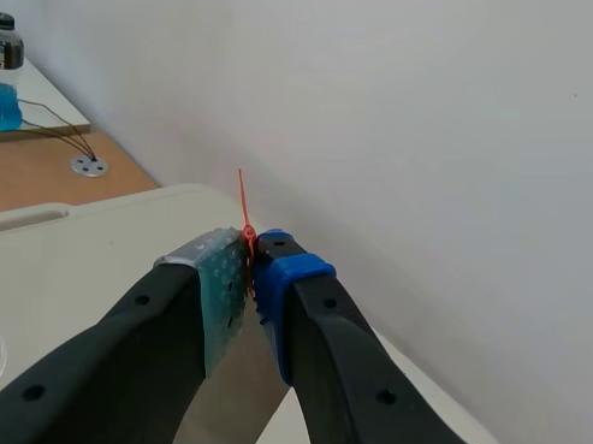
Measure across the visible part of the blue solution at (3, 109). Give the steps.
Real size ~ 9.3 cm
Opposite edges: (3, 83), (3, 130)
Size in the image = 130 - 83 = 47 px
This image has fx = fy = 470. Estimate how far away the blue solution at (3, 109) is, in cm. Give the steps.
Distance = focal length * real size / size in the image = 470 * 9.3 / 47 = 93.0 cm
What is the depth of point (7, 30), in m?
0.855
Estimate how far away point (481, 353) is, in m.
0.652
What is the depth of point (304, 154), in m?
0.745
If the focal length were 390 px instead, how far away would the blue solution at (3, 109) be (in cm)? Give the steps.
Distance = focal length * real size / size in the image = 390 * 9.3 / 47 = 77.2 cm
